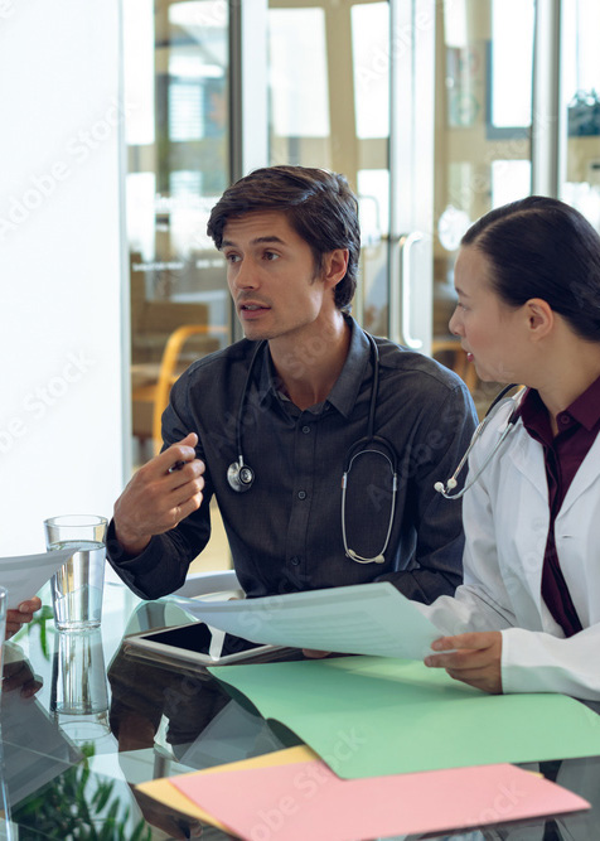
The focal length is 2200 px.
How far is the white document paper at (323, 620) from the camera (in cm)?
272.7
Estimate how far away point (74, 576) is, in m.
2.92
